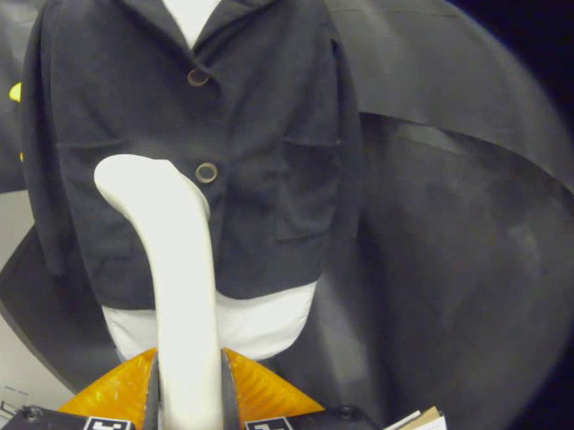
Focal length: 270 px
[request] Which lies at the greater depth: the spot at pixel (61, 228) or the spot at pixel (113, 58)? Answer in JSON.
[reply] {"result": "spot at pixel (61, 228)"}
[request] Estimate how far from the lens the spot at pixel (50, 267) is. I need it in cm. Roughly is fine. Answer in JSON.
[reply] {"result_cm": 25}
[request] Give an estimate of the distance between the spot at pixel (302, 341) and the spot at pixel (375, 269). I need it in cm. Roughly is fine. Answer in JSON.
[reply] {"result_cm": 57}
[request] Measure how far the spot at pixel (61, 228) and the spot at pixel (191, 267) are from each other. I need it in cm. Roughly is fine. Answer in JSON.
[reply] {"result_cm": 27}
